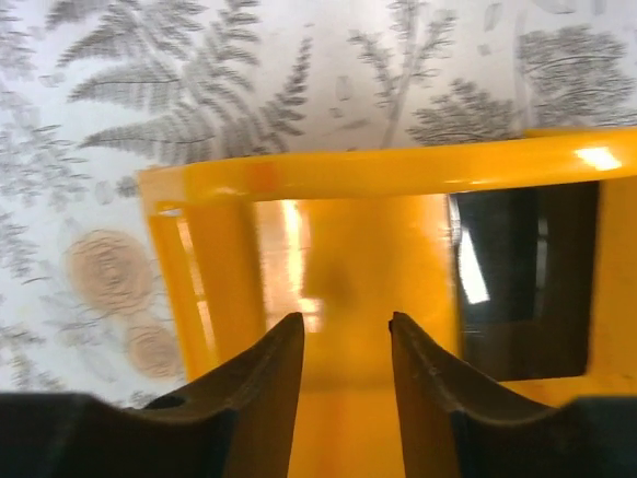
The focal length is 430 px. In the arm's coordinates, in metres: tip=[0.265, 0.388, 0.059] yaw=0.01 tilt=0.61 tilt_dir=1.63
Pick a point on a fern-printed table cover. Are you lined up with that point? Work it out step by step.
Fern-printed table cover: at (117, 88)
Going straight down, the gripper lands at: (350, 289)
Offset right in the picture ≈ -0.092 m
Offset up in the picture ≈ 0.083 m
Picture right, in the arm's axes = (cos(yaw), sin(yaw)) = (cos(0.01), sin(0.01)) = (1.000, 0.010)
Picture up, in the arm's axes = (-sin(yaw), cos(yaw)) = (-0.010, 1.000)
Move = offset right · picture right + offset up · picture up = -0.092 · (1.000, 0.010) + 0.083 · (-0.010, 1.000) = (-0.093, 0.082) m
Goal = tip + move = (0.265, 0.388) + (-0.093, 0.082) = (0.172, 0.470) m
Distance to move = √((-0.093)² + 0.082²) = 0.124 m
Lined up (within 0.02 m)? 0.124 ≥ 0.02, so no
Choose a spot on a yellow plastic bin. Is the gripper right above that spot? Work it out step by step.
Yellow plastic bin: at (334, 237)
Going straight down, the gripper lands at: (350, 289)
Offset right in the picture ≈ -0.007 m
Offset up in the picture ≈ 0.023 m
Picture right, in the arm's axes = (cos(yaw), sin(yaw)) = (cos(0.01), sin(0.01)) = (1.000, 0.010)
Picture up, in the arm's axes = (-sin(yaw), cos(yaw)) = (-0.010, 1.000)
Move = offset right · picture right + offset up · picture up = -0.007 · (1.000, 0.010) + 0.023 · (-0.010, 1.000) = (-0.007, 0.023) m
Goal = tip + move = (0.265, 0.388) + (-0.007, 0.023) = (0.258, 0.411) m
Distance to move = √((-0.007)² + 0.023²) = 0.024 m
Lined up (within 0.02 m)? 0.024 ≥ 0.02, so no
